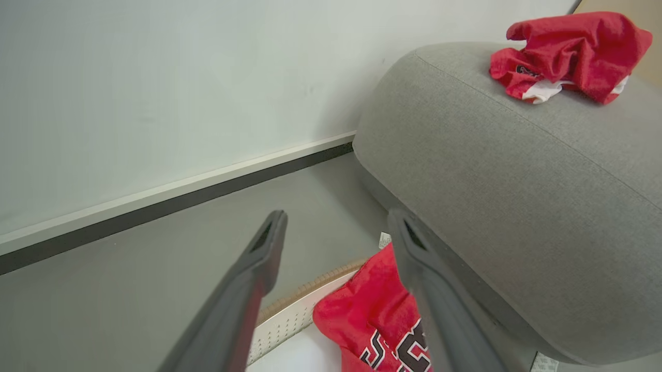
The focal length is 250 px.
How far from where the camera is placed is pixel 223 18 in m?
0.323

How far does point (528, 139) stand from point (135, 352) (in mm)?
595

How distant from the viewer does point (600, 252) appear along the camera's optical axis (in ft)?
0.927

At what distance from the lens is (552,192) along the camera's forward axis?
0.306 meters

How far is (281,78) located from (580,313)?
0.570m

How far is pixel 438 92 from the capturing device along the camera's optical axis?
0.384 m

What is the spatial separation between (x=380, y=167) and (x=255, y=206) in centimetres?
27.5

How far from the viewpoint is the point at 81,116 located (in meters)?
0.294

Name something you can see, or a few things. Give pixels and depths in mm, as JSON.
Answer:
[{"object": "white basket", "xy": [290, 322], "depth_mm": 316}, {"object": "grey seat", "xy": [517, 170], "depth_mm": 327}]

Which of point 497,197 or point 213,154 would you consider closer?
point 497,197

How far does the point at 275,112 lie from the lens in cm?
48.7

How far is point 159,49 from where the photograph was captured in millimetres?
302

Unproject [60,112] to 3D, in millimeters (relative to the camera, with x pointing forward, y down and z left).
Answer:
(279, -101, 320)

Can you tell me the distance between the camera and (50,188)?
0.323 meters

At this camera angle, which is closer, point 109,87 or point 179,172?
point 109,87

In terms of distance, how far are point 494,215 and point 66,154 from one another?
0.590 meters

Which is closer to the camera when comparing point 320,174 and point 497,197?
point 497,197

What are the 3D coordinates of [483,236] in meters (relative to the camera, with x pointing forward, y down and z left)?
(0.382, 0.060, -0.234)
